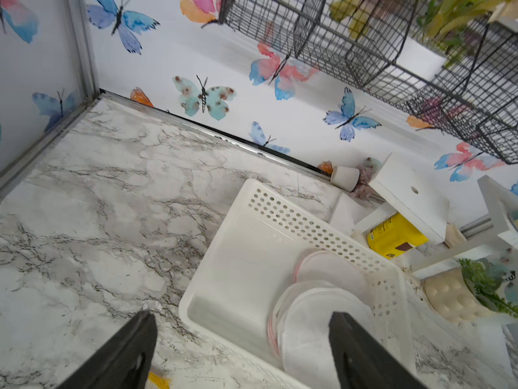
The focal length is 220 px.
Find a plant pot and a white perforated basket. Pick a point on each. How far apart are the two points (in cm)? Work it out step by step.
Plant pot: at (451, 297), depth ≈ 45.1 cm
White perforated basket: at (270, 232), depth ≈ 44.8 cm
Offset across the image ≈ 39.7 cm
Depth offset = 45.1 − 44.8 = 0.3 cm
Distance = √(offset across the image² + depth offset²) = √(39.7² + 0.3²) = 39.7 cm
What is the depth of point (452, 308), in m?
0.453
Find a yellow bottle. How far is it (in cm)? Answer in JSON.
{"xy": [395, 237], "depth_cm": 45.2}
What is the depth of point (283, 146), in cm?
62.8
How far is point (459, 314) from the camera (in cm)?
45.0
